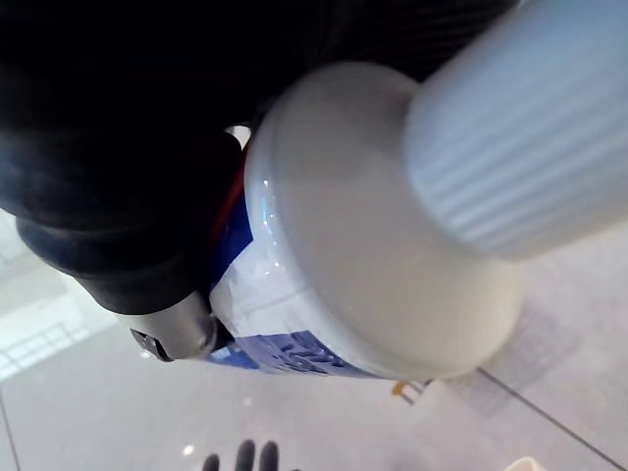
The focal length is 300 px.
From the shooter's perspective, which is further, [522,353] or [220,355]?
[522,353]

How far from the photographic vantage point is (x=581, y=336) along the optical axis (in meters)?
0.444

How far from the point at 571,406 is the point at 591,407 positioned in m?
0.029

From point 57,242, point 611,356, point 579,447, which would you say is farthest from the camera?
point 579,447

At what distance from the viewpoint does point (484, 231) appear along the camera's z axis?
4.5cm

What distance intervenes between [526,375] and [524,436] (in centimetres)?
16.8

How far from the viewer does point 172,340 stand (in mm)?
74

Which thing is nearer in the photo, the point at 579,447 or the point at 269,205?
the point at 269,205

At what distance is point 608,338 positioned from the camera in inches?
16.37

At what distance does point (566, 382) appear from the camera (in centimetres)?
48.8

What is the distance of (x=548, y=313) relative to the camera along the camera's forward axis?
468 mm

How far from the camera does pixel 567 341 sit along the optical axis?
0.463 metres

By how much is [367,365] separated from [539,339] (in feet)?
1.983

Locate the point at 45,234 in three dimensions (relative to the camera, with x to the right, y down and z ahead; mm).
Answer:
(-49, -2, 56)

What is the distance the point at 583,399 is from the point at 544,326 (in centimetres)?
13.9

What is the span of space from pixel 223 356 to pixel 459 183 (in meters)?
0.077

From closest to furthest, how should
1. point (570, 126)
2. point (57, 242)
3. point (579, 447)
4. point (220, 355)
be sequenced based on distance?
point (570, 126) < point (57, 242) < point (220, 355) < point (579, 447)

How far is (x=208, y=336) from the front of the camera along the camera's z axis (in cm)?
7.8

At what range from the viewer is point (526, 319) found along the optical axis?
0.499 meters

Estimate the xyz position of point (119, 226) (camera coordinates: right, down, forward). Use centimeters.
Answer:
(-3.3, -0.4, 5.3)

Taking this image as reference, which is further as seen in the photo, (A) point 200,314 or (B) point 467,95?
(A) point 200,314

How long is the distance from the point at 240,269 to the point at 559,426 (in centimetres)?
74.0

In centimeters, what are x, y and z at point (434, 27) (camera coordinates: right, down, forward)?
(2.2, -3.7, 5.1)
